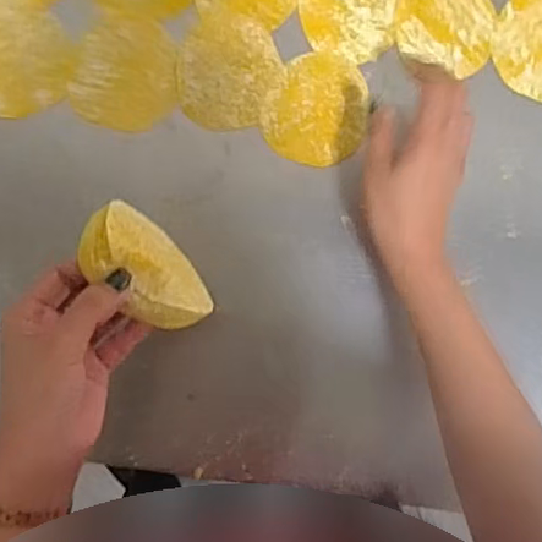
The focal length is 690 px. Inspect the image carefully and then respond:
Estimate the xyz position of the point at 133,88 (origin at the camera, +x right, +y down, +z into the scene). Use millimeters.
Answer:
(-102, -136, 551)

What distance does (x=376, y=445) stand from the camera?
0.53 m

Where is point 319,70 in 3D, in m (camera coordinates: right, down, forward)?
(0.039, -0.153, 0.555)

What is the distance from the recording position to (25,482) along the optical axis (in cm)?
37.1

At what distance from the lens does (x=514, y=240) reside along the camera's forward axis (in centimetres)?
54.4

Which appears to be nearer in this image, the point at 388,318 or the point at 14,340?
the point at 14,340

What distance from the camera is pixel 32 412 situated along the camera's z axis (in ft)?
1.22

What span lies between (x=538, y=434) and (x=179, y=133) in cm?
34.3

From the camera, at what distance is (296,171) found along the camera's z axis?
550mm

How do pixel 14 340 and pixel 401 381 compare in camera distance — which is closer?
pixel 14 340

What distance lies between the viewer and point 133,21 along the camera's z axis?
55.4 centimetres

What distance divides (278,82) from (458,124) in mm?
153

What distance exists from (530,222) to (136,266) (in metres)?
0.32

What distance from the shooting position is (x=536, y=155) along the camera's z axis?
0.55 meters

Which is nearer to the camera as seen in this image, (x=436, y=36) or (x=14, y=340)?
(x=14, y=340)

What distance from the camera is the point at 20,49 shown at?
54.9cm

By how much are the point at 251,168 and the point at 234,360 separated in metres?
0.15

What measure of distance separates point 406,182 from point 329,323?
14.5 centimetres

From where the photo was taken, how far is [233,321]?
55.3 centimetres

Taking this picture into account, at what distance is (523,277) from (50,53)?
399mm

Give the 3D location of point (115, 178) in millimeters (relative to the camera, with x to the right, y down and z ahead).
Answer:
(-117, -69, 548)
